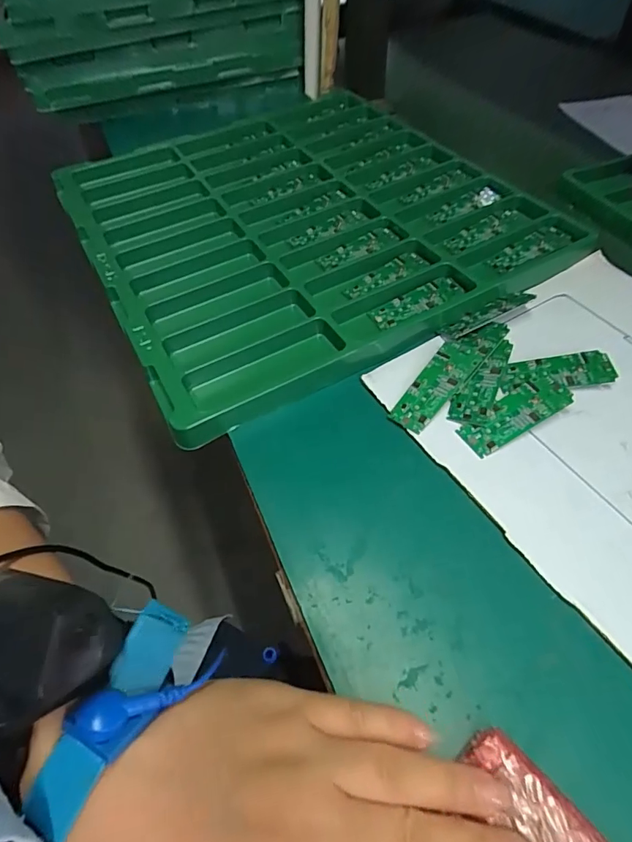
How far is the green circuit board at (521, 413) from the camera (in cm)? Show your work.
Edges: (466, 444), (564, 383)
True size ≈ 7.2 cm
Size in the image = √((564 − 466)² + (444 − 383)²) = 115 px
Focal length ≈ 460 px
Distance from the camera = focal length × true size / size in the image = 460 × 7.2 / 115 = 28.8 cm
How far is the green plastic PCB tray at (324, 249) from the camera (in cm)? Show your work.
Edges: (165, 418), (587, 228)
True size ≈ 43.3 cm
Size in the image = √((587 − 165)² + (418 − 228)²) = 463 px
Distance from the camera = focal length × true size / size in the image = 460 × 43.3 / 463 = 43.0 cm
